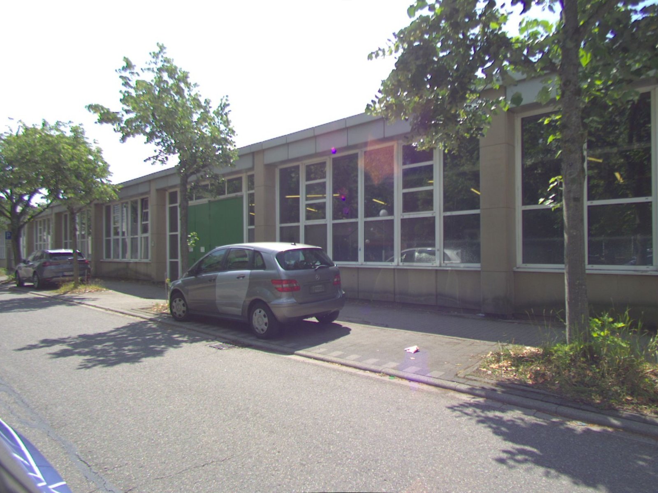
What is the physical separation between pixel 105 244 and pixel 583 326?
948 inches

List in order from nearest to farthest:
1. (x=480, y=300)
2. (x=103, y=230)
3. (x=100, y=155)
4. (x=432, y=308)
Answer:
(x=480, y=300) → (x=432, y=308) → (x=100, y=155) → (x=103, y=230)

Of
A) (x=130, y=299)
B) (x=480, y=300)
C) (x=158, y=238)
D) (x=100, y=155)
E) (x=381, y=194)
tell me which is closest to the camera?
(x=480, y=300)

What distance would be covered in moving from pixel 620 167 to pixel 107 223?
92.7 feet

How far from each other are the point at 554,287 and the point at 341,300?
13.2 ft

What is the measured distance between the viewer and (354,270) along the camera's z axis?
11.0 metres

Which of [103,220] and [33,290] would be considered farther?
[103,220]

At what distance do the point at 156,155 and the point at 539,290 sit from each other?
356 inches

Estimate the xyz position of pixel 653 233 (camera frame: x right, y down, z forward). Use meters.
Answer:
(5.49, -0.22, 6.66)

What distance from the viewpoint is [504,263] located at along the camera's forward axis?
7865 mm

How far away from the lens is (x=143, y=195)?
1962 centimetres

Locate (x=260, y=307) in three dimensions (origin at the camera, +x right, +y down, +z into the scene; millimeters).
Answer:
(-1120, 976, 6866)

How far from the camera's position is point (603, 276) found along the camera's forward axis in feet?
23.1

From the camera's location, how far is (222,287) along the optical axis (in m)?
7.63

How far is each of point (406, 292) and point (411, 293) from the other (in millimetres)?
135

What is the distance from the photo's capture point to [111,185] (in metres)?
17.1

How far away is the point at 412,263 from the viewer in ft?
36.4

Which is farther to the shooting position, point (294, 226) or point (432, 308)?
point (294, 226)

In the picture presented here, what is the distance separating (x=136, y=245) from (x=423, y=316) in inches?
644

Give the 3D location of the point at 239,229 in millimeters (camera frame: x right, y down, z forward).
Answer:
(-3211, -608, 14941)

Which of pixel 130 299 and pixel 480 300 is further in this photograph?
pixel 130 299

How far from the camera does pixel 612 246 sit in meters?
7.15

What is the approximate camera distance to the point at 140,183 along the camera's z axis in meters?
19.3
